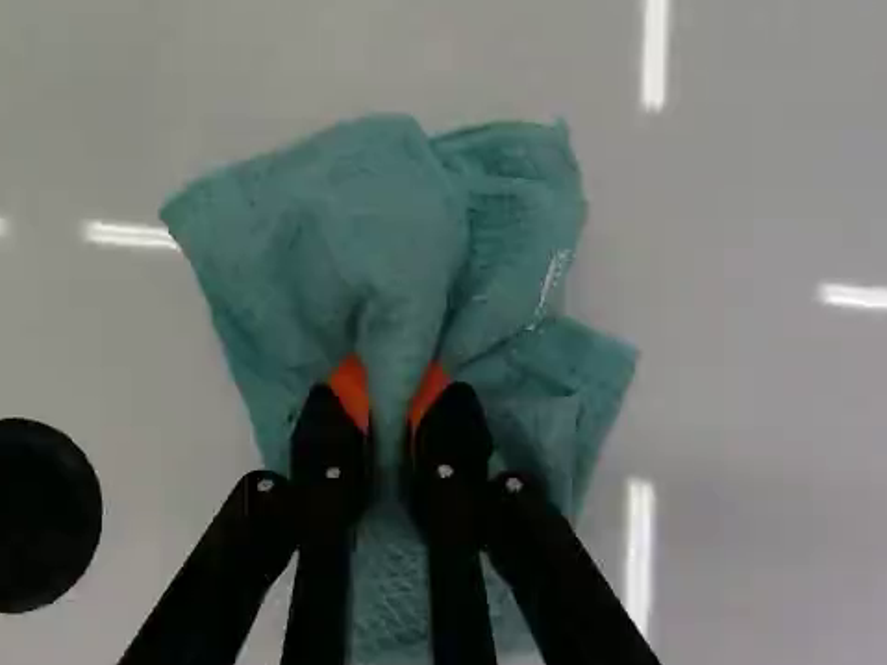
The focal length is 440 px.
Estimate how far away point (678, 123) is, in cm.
21.4
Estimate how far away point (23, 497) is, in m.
0.204
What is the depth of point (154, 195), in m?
0.216
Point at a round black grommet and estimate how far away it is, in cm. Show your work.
Position in the image: (12, 499)
Edges: (12, 419), (12, 612)
Span in pixels = 612 - 419 = 193 px
Physical span ≈ 9.0 cm
Distance = focal length × physical span / span in pixels = 440 × 9.0 / 193 = 20.5 cm
